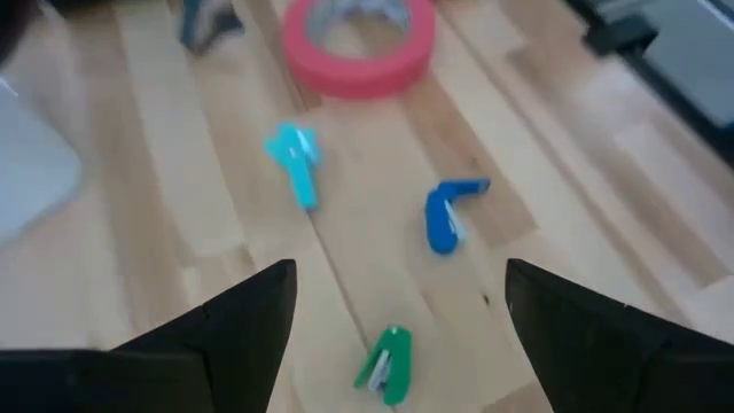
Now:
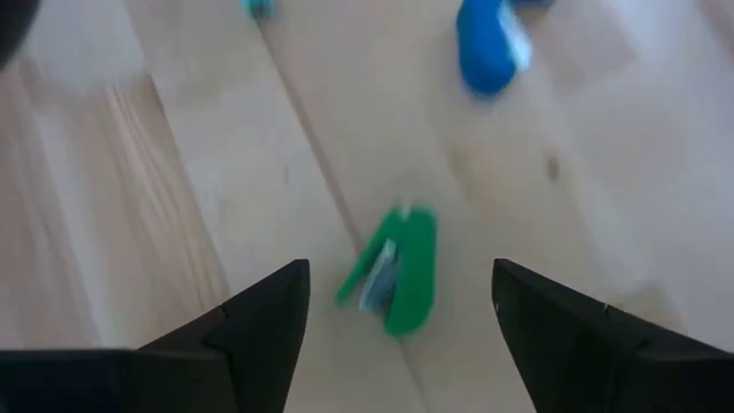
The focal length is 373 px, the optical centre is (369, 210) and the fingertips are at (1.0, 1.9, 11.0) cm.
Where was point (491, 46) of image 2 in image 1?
[442, 228]
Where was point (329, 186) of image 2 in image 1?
[350, 312]
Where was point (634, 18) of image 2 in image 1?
[535, 203]
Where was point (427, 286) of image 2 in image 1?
[408, 374]
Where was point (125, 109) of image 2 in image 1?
[233, 268]
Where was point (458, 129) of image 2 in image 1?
[426, 276]
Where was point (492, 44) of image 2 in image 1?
[442, 227]
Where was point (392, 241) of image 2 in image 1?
[387, 346]
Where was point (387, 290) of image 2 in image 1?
[384, 376]
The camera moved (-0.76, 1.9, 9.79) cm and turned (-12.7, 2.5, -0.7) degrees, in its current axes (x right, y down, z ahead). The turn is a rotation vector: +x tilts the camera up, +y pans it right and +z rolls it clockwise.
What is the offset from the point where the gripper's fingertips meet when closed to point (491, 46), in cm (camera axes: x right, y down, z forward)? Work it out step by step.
Same point in image 1: (442, 228)
Lens distortion: small
Corrected for the turn = (442, 228) rotated by (12.7, -2.5, 0.7) degrees = (426, 146)
Shift in y = 146 − 46 = 100 px
Pixels from centre = 146 − 210 = -64 px
Depth = (focal length × move down − pixels from centre × move ahead) / shift = (373 × 1.9 − (-64) × 9.79) / 100 = (708.7 − (-626.56)) / 100 = 1335.26 / 100 = 13.4 cm
Right of the camera = (x − centre x) × depth / focal length = (491 − 369) × 13.4 / 373 = 4.4 cm
Down from the camera = (y − centre y) × depth / focal length = (46 − 210) × 13.4 / 373 = -5.9 cm
From the fingertips = (right, down, depth) − fingertips = (4.4, -5.9, 13.4) − (1.0, 1.9, 11.0) = (3.4, -7.8, 2.4) cm
Is that point where the fingertips would close? no
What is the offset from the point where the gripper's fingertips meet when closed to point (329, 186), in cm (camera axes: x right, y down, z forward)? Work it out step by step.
Same point in image 1: (350, 312)
Lens distortion: small
Corrected for the turn = (350, 312) rotated by (12.7, -2.5, 0.7) degrees = (334, 227)
Shift in y = 227 − 186 = 41 px
Pixels from centre = 227 − 210 = 17 px
Depth = (focal length × move down − pixels from centre × move ahead) / shift = (373 × 1.9 − 17 × 9.79) / 41 = (708.7 − 166.43) / 41 = 542.27 / 41 = 13.2 cm
Right of the camera = (x − centre x) × depth / focal length = (329 − 369) × 13.2 / 373 = -1.4 cm
Down from the camera = (y − centre y) × depth / focal length = (186 − 210) × 13.2 / 373 = -0.8 cm
From the fingertips = (right, down, depth) − fingertips = (-1.4, -0.8, 13.2) − (1.0, 1.9, 11.0) = (-2.4, -2.7, 2.2) cm
Is that point where the fingertips would close? no
